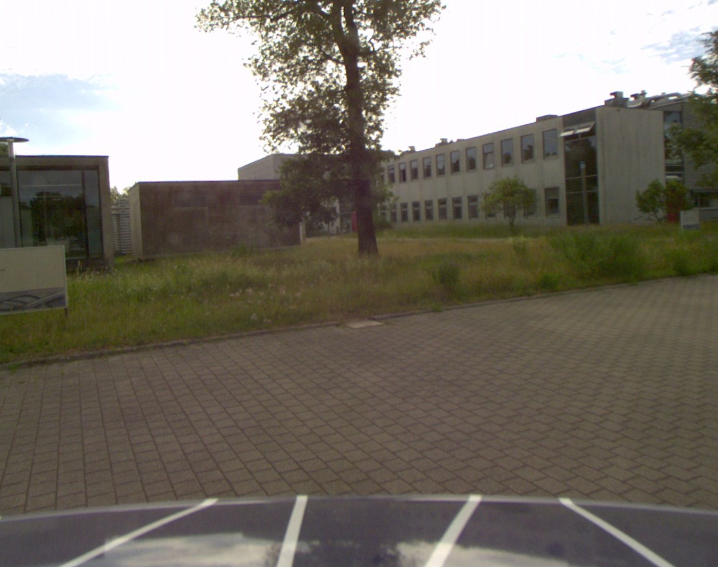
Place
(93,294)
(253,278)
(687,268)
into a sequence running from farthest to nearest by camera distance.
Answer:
(687,268) > (253,278) > (93,294)

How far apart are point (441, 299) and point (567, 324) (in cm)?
202

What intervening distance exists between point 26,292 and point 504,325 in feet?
23.4

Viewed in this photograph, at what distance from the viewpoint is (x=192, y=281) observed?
11.8 m

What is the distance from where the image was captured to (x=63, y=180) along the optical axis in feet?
70.5

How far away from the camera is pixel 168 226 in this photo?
24.8 metres

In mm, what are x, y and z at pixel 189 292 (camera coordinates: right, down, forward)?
(-3459, 173, 10035)

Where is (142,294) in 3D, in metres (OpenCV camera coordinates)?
(-4.23, 0.21, 9.54)

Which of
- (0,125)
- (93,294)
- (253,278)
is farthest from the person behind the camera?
(0,125)

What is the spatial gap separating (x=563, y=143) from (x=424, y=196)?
15293 millimetres

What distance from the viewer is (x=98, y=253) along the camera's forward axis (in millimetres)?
20662

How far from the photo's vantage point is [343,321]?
7958mm

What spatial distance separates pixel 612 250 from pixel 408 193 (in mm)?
39835

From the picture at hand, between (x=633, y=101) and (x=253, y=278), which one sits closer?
(x=253, y=278)

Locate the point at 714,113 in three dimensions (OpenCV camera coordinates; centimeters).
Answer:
(1516, -744, 2349)

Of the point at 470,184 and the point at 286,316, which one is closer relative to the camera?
the point at 286,316

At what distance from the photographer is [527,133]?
124 ft

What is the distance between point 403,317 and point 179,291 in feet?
15.9

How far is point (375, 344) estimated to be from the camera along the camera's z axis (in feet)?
22.5

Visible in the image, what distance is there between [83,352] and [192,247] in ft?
66.3

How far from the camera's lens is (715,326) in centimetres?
770

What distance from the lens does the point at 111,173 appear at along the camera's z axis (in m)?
18.9
